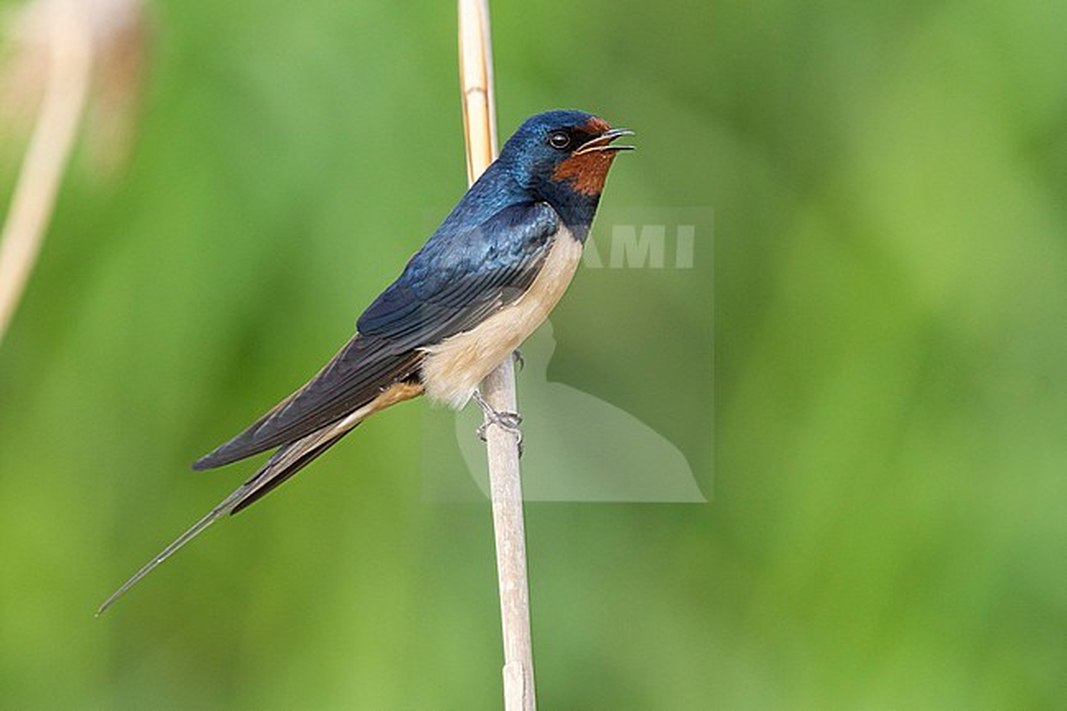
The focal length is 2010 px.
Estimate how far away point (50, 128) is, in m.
0.37
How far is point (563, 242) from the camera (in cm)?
49.8
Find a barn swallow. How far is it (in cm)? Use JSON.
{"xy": [442, 307], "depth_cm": 48.9}
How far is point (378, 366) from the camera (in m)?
0.47
